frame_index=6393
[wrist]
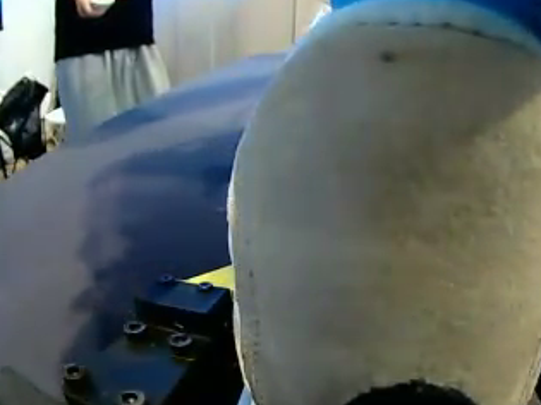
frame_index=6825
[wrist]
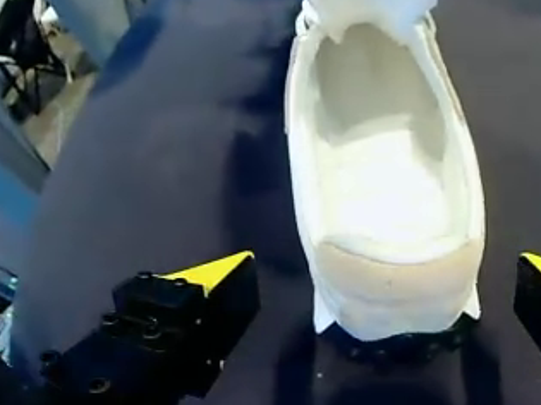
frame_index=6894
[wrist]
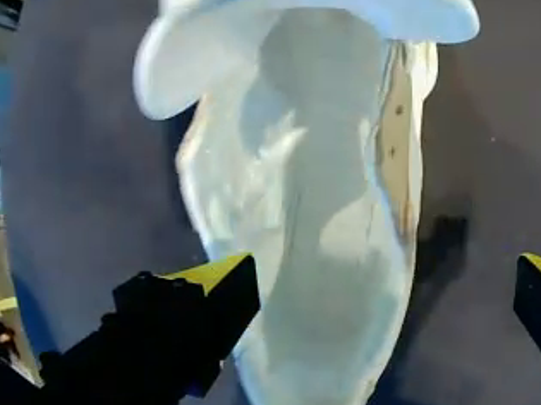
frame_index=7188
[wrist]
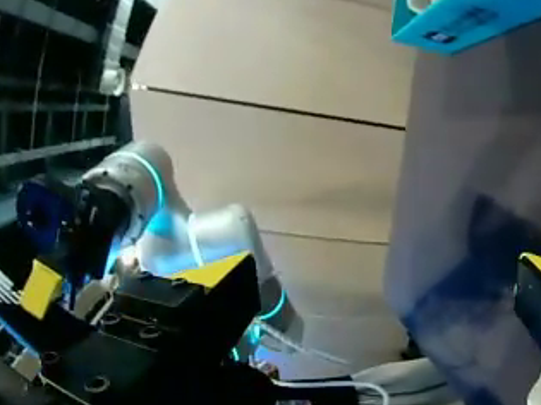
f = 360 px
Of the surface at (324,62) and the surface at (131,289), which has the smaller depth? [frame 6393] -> the surface at (324,62)
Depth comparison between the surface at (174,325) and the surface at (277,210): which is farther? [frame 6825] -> the surface at (277,210)
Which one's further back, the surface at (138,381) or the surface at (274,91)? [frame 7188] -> the surface at (274,91)
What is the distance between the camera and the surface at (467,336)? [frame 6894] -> ~21.5cm
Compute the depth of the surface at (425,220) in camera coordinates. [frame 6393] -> ~4.8cm
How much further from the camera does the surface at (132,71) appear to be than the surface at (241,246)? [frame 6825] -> ~13.5cm
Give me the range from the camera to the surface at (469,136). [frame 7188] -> ~56.4cm
